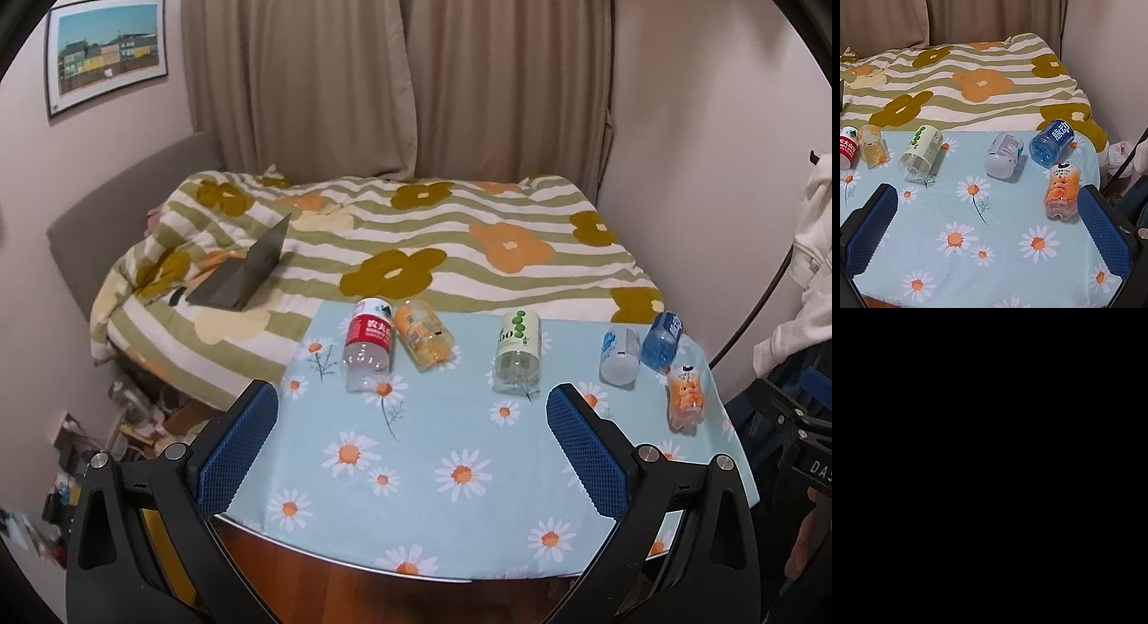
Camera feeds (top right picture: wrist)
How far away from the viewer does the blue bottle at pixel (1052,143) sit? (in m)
0.391
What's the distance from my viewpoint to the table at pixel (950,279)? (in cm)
26.2
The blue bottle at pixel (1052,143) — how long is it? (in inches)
4.1
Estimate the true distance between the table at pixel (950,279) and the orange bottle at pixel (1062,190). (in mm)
224
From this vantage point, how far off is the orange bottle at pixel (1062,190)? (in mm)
313
